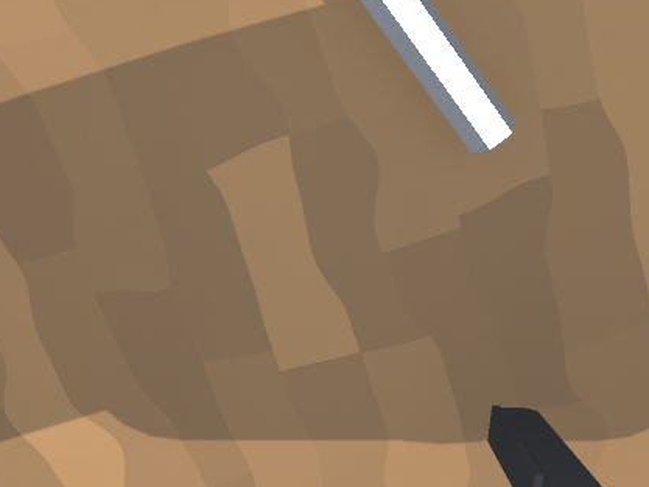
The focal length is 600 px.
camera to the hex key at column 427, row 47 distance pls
about 8.7 cm

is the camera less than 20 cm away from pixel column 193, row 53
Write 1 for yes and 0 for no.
1

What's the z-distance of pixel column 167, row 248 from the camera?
about 10.1 cm

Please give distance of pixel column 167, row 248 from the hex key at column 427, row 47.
about 5.2 cm

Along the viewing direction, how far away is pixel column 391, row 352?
about 11.0 cm

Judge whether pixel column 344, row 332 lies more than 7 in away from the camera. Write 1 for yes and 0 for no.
0

